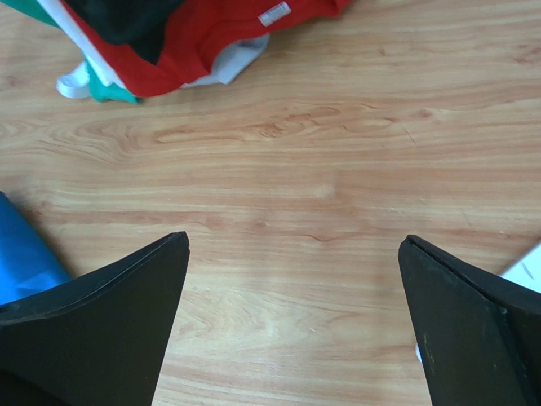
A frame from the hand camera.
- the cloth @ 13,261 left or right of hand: Left
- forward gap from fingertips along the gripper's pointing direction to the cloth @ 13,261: 9.9 cm
